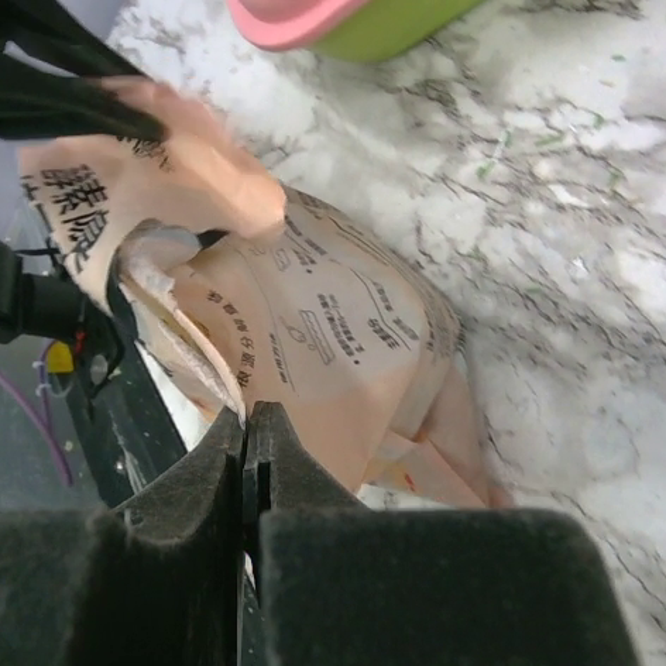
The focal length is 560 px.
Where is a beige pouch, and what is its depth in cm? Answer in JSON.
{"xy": [297, 313], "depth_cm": 19.9}
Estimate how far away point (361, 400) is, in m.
0.199
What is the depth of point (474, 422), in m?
0.274
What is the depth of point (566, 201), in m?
0.260
